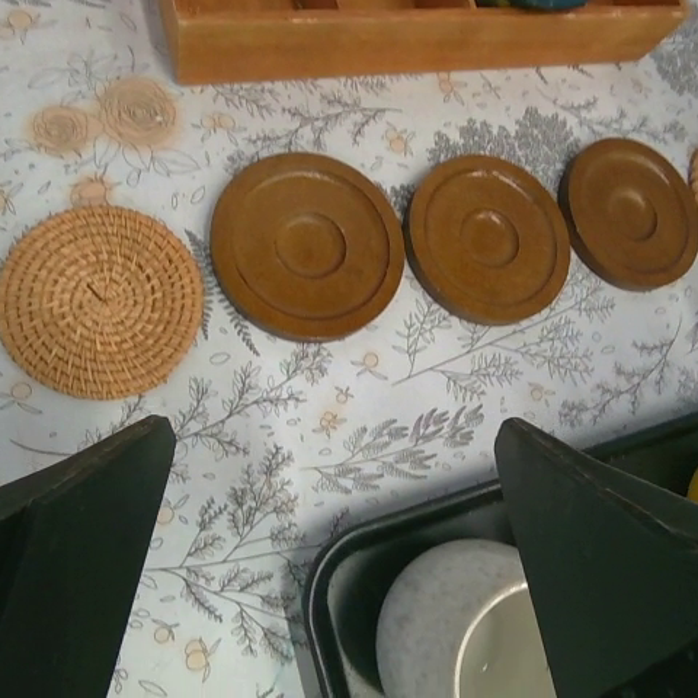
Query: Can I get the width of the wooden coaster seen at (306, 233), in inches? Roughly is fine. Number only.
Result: 4
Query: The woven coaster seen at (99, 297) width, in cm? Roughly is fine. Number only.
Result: 9
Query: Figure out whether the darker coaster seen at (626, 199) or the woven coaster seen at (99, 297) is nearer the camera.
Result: woven coaster
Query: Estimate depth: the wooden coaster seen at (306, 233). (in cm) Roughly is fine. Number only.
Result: 32
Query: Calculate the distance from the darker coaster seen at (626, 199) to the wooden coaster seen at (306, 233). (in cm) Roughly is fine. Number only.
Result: 23
